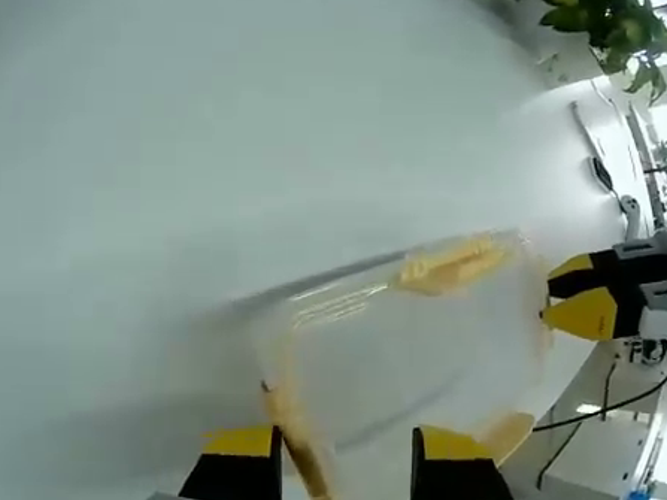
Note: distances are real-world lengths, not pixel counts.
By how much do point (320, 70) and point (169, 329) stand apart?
20.4 cm

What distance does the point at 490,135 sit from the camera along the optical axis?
0.293 meters

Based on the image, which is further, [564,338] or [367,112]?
[564,338]

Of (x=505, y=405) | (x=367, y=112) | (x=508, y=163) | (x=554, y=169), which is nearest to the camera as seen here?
(x=367, y=112)

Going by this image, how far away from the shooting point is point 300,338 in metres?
0.181

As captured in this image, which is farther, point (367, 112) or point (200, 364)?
point (367, 112)

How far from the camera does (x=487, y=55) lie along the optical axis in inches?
12.90

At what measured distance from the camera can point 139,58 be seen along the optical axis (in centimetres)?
15.7

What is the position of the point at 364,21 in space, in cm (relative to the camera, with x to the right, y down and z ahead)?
(2.6, -21.9, 24.2)

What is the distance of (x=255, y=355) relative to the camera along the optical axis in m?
0.170

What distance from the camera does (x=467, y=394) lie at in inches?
9.21

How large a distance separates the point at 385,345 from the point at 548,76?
1.881 ft

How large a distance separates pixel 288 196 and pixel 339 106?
8.2cm

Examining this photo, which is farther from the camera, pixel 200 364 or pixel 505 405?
pixel 505 405

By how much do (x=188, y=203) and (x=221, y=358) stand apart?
0.293 ft

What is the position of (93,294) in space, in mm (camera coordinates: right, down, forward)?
(-133, 21, 136)

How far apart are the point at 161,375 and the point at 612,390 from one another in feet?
12.596

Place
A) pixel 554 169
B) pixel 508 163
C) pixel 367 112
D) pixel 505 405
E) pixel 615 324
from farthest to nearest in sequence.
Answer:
pixel 554 169 → pixel 508 163 → pixel 505 405 → pixel 367 112 → pixel 615 324

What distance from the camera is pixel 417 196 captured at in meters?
0.234

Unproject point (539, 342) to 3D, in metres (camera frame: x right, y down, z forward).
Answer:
(0.233, 0.100, 0.292)

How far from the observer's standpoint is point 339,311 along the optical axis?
19.4cm

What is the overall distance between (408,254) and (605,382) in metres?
3.673

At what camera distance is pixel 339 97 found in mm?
217
